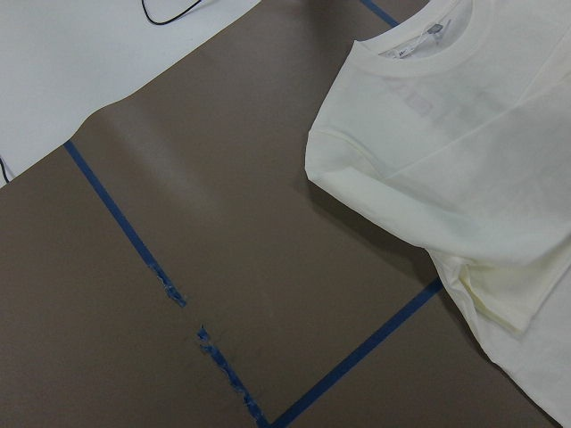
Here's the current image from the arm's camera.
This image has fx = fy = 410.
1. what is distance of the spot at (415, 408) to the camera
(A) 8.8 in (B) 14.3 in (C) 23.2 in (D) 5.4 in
B
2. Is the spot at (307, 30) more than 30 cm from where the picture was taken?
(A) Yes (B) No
A
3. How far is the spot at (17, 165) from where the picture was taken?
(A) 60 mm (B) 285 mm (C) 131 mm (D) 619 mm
D
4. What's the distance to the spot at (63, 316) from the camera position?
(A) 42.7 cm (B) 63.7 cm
A
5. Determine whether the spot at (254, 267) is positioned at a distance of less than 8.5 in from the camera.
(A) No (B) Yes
A
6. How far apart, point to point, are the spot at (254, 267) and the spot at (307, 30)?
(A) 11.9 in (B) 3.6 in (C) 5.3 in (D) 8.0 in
A
